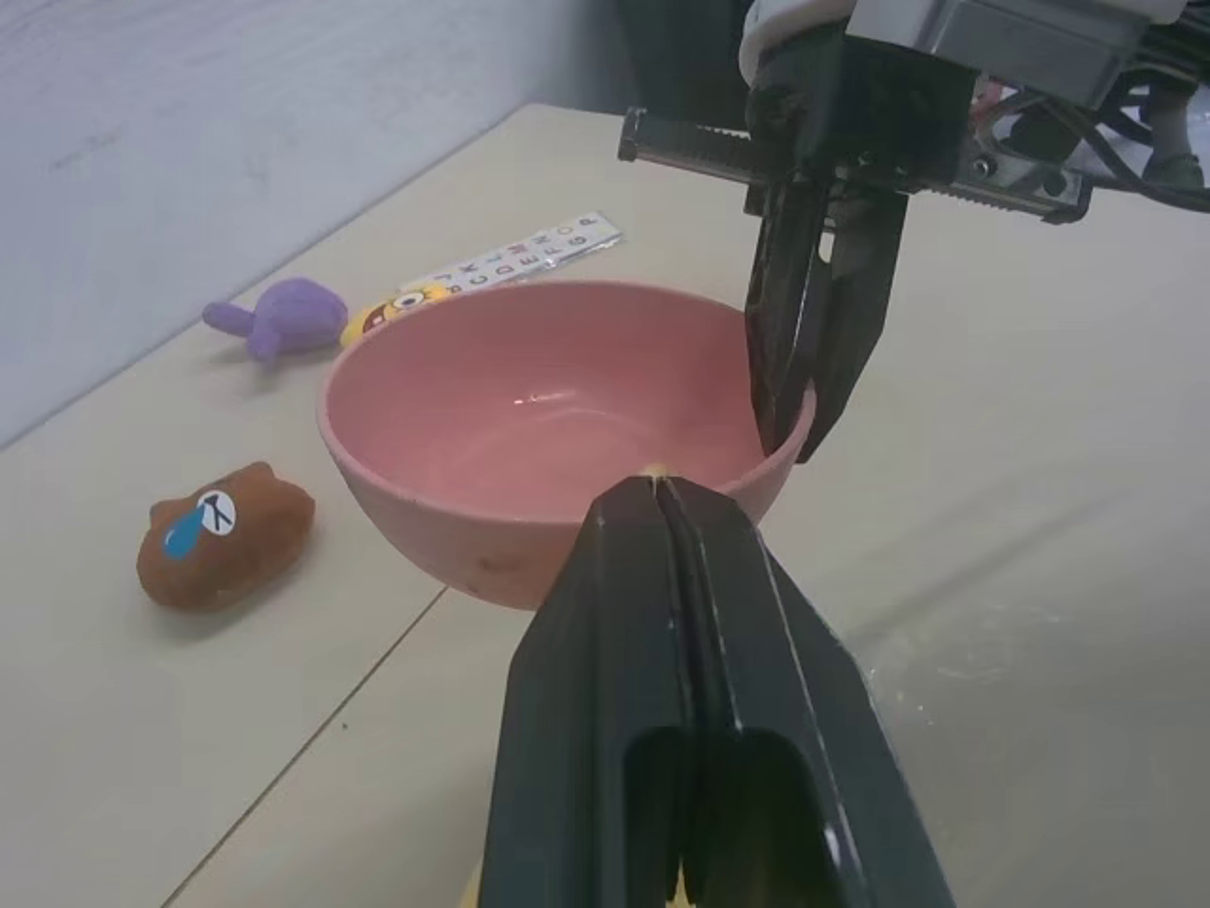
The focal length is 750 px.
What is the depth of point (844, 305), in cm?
17.7
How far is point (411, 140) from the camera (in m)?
0.80
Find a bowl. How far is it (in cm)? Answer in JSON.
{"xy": [488, 411], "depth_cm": 22.5}
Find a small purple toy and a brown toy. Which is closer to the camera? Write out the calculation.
Small purple toy: at (299, 316), depth ≈ 56.4 cm
Brown toy: at (216, 543), depth ≈ 38.5 cm
Comparison: 38.5 < 56.4
Closer: brown toy
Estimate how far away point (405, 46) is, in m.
0.76
